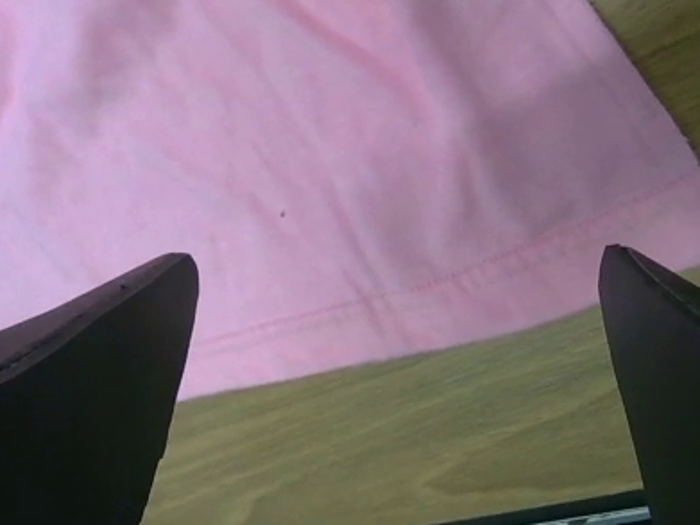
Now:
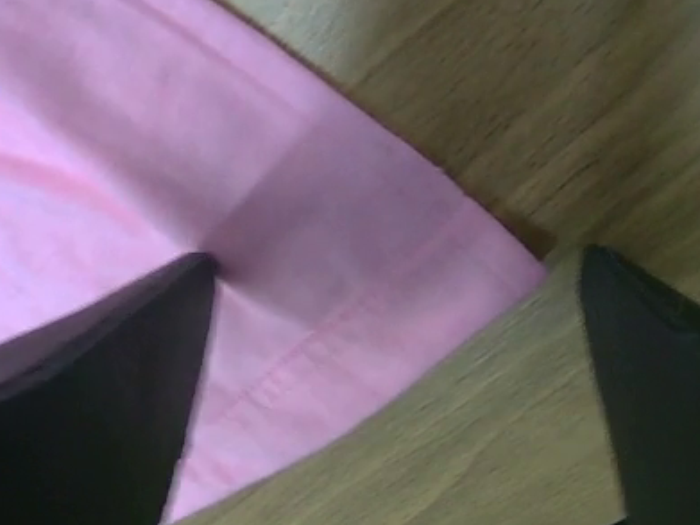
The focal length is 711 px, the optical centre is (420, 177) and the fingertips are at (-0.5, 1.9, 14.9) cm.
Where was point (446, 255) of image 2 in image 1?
[668, 207]
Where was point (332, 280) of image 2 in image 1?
[566, 202]
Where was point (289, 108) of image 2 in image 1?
[585, 59]
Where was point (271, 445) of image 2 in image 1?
[461, 322]
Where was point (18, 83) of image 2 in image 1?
out of view
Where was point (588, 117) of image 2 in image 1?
out of view
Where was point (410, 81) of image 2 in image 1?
[689, 64]
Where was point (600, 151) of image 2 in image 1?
out of view
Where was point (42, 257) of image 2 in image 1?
[335, 122]
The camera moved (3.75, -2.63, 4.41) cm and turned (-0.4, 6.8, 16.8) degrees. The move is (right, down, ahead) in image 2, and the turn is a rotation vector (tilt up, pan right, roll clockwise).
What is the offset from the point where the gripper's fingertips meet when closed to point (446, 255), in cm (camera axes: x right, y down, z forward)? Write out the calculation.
In image 1: (668, 207)
Lens distortion: small
Without the rotation = (668, 207) rotated by (0.4, -6.8, -16.8) degrees = (575, 143)
Parallax in x = 575 - 446 = 129 px
Pixels from centre = 575 - 420 = 155 px
Depth = (focal length * move right - pixels from centre * move ahead) / parallax = (711 * 3.75 - 155 * 4.41) / 129 = (2666.25 - 683.55) / 129 = 1982.7 / 129 = 15.4 cm
Right of the camera = (x - centre x) * depth / focal length = (446 - 420) * 15.4 / 711 = 0.6 cm
Down from the camera = (y - centre y) * depth / focal length = (255 - 177) * 15.4 / 711 = 1.7 cm
From the fingertips = (right, down, depth) - fingertips = (0.6, 1.7, 15.4) - (-0.5, 1.9, 14.9) = (1.1, -0.2, 0.5) cm
Between the fingers? yes
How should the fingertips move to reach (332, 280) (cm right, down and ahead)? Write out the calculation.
In image 1: (566, 202)
Lens distortion: small
Without the rotation = (566, 202) rotated by (0.4, -6.8, -16.8) degrees = (481, 166)
Parallax in x = 481 - 332 = 149 px
Pixels from centre = 481 - 420 = 61 px
Depth = (focal length * move right - pixels from centre * move ahead) / parallax = (711 * 3.75 - 61 * 4.41) / 149 = (2666.25 - 269.01) / 149 = 2397.24 / 149 = 16.1 cm
Right of the camera = (x - centre x) * depth / focal length = (332 - 420) * 16.1 / 711 = -2.0 cm
Down from the camera = (y - centre y) * depth / focal length = (280 - 177) * 16.1 / 711 = 2.3 cm
From the fingertips = (right, down, depth) - fingertips = (-2.0, 2.3, 16.1) - (-0.5, 1.9, 14.9) = (-1.5, 0.4, 1.2) cm
Between the fingers? maybe
